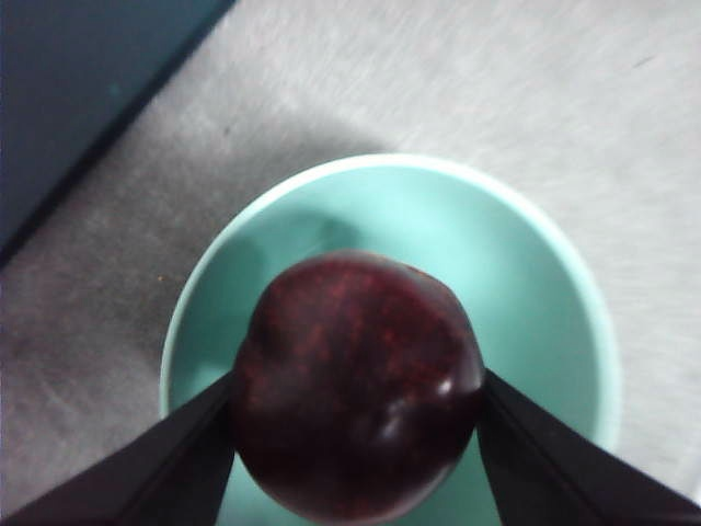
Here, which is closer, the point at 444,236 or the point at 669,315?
the point at 444,236

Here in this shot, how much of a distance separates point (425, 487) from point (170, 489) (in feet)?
0.152

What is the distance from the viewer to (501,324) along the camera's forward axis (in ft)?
0.536

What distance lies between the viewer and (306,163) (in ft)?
0.620

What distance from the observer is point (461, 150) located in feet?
0.649

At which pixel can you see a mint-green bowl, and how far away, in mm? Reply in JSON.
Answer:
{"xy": [548, 296], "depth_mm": 148}

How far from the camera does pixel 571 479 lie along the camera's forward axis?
0.075 metres

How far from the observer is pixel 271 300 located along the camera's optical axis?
0.349 ft

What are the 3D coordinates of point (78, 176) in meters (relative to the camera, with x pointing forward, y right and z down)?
(0.177, -0.099, -0.031)

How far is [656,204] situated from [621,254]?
27 millimetres

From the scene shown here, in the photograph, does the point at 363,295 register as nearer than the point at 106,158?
Yes

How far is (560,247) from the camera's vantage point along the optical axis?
0.141 m

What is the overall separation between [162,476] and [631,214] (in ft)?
0.649

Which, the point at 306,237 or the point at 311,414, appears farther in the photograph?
the point at 306,237

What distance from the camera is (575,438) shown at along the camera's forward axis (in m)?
0.087

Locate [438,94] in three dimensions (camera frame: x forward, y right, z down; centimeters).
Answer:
(19.9, 3.2, -6.8)

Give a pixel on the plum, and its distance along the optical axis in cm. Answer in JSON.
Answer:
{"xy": [356, 384], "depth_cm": 9.3}

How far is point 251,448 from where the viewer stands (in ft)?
0.319

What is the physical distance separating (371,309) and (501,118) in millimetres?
134
